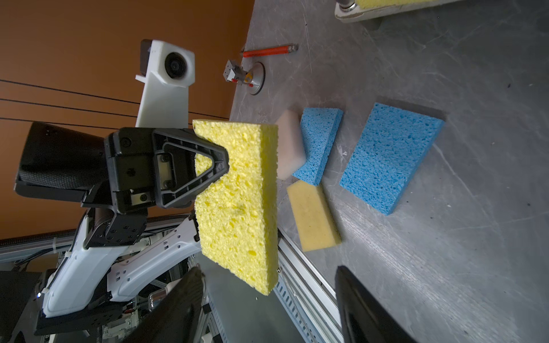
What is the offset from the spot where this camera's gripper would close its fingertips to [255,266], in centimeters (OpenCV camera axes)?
(-0.8, 1.8, 4.5)

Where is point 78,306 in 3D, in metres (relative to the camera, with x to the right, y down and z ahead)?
(-0.312, 0.216, 0.316)

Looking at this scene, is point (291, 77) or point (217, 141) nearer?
point (217, 141)

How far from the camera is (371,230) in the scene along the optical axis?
279mm

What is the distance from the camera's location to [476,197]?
0.198 meters

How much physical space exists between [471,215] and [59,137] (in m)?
0.418

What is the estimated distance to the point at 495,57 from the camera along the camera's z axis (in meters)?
0.189

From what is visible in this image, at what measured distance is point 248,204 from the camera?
0.421 feet

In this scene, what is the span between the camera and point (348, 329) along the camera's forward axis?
0.080m

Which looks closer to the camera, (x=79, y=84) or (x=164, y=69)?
(x=164, y=69)

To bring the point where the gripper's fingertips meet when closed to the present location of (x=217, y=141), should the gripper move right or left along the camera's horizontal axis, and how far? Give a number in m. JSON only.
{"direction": "left", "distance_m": 0.036}

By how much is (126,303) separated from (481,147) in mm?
599

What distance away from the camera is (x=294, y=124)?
354mm

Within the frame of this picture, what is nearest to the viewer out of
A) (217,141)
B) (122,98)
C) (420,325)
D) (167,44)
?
(217,141)

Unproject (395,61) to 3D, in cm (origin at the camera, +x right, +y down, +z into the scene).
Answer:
(17.0, -13.0, 25.5)

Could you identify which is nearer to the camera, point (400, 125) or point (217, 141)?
point (217, 141)

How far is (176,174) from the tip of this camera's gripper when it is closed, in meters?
0.114

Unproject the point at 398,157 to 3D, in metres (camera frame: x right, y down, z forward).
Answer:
(0.163, -0.010, 0.240)

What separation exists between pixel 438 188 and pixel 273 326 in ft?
1.416

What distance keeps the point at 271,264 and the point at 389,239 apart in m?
0.206

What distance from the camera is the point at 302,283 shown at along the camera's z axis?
0.380 m

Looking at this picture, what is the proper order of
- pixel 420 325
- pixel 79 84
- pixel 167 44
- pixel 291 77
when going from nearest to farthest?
pixel 167 44
pixel 420 325
pixel 291 77
pixel 79 84

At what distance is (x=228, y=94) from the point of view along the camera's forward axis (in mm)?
643

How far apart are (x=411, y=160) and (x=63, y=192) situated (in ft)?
1.266

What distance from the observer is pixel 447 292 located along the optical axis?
215 mm

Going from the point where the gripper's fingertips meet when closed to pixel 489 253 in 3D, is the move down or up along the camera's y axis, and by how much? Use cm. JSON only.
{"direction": "down", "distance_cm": 3.1}

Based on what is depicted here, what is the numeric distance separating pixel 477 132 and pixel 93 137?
0.404 meters
